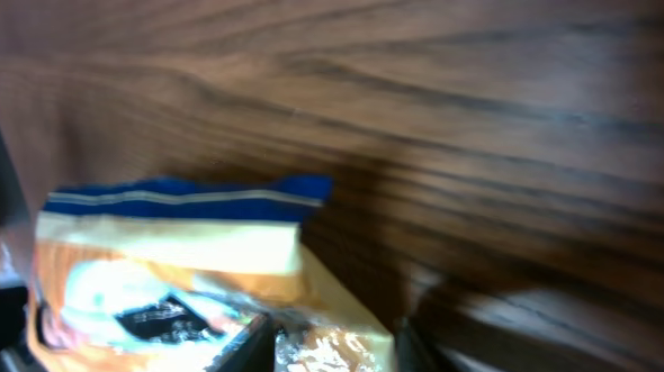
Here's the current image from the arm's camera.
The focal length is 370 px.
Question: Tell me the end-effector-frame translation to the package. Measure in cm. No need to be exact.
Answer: left: 5 cm, then up: 1 cm, then forward: 1 cm

